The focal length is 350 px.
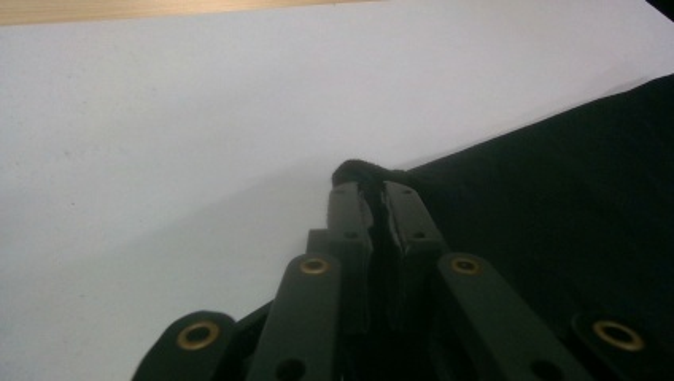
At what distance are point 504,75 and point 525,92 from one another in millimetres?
19

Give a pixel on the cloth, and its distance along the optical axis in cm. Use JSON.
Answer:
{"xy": [557, 215], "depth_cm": 17.8}

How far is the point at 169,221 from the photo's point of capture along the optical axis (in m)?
0.134

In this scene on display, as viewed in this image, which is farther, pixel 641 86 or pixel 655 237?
pixel 641 86

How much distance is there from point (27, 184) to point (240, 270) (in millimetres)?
86

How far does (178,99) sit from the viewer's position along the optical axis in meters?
0.165

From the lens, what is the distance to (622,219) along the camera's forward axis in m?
0.188

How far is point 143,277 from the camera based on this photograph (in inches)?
4.79

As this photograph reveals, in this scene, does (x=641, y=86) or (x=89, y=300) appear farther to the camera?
(x=641, y=86)

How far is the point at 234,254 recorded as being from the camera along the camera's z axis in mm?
134

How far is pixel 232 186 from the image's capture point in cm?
14.9

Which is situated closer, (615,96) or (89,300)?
(89,300)

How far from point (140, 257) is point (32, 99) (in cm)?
9.0

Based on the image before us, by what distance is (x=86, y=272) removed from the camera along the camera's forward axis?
118 mm

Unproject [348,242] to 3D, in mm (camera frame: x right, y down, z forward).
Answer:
(3, 12, 80)

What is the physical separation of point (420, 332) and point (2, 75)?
19.7cm

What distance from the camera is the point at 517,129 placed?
213 millimetres

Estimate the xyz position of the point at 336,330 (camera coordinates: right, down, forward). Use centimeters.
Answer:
(0.0, 2.2, 5.5)
